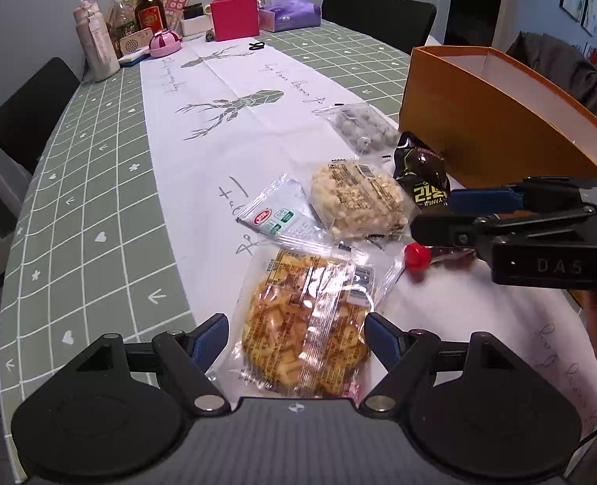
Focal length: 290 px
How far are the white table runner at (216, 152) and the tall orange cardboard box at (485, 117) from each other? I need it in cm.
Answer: Around 27.7 cm
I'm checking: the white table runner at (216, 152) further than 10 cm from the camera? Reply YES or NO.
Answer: YES
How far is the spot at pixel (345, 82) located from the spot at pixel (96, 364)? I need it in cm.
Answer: Around 46.8 cm
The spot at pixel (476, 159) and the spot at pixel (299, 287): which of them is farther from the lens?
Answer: The spot at pixel (476, 159)
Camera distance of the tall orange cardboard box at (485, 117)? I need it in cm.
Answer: Around 20.5 cm
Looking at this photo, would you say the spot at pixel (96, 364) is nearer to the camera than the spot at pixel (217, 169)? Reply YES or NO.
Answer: YES
